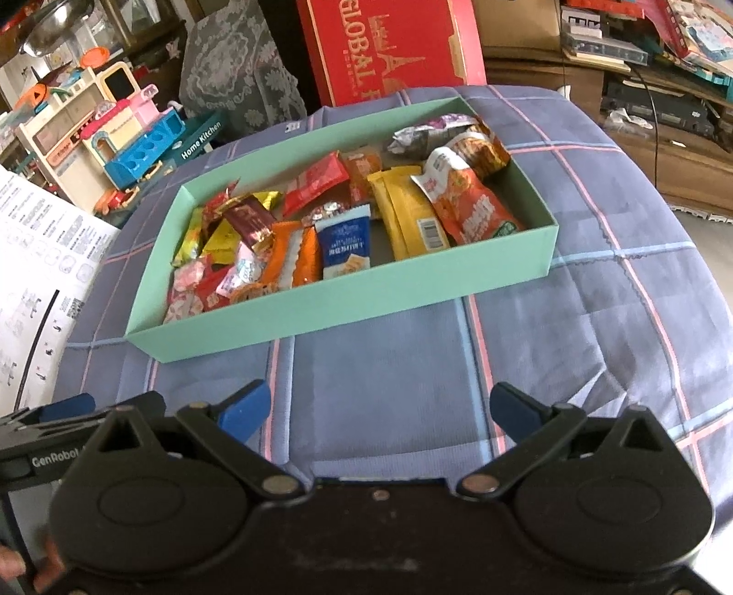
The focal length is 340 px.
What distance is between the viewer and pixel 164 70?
2.882 ft

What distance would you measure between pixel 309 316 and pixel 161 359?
178 mm

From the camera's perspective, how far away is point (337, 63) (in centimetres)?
56.0

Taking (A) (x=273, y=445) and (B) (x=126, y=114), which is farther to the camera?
(B) (x=126, y=114)

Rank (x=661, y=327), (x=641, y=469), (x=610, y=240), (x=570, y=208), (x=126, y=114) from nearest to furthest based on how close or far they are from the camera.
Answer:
(x=641, y=469), (x=661, y=327), (x=610, y=240), (x=570, y=208), (x=126, y=114)

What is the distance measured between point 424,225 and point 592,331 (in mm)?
162

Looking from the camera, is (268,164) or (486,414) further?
(268,164)

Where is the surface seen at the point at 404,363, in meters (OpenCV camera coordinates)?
(0.019, 0.045, 0.249)

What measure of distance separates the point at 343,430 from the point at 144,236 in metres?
0.476

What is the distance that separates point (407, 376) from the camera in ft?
0.795

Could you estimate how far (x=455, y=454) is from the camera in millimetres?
201

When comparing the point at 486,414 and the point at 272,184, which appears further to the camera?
the point at 272,184

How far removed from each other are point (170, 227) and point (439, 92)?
45.8 cm

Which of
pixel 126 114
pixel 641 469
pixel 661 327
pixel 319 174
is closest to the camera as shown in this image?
pixel 641 469

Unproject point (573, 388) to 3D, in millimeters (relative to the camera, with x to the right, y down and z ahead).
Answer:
(135, 60, 203)

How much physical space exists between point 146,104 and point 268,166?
0.818 meters

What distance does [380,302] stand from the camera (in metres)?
0.259

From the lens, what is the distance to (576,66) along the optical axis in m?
0.512

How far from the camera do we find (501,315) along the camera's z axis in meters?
0.249

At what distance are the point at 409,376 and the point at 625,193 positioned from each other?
30.7cm

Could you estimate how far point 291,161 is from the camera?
0.394 m

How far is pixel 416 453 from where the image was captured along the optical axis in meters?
0.208

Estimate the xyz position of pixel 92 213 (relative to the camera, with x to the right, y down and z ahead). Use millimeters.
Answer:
(-852, -264, 718)
